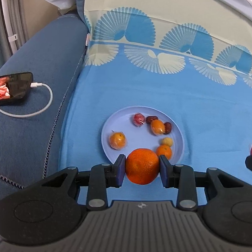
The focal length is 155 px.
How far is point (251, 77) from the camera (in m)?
0.745
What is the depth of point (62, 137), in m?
0.332
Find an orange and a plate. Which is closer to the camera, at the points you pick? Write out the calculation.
Orange: pixel (142, 166), depth ≈ 12.7 cm
Plate: pixel (145, 138), depth ≈ 39.2 cm
Depths: 12.7 < 39.2
Answer: orange
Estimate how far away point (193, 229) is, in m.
0.044
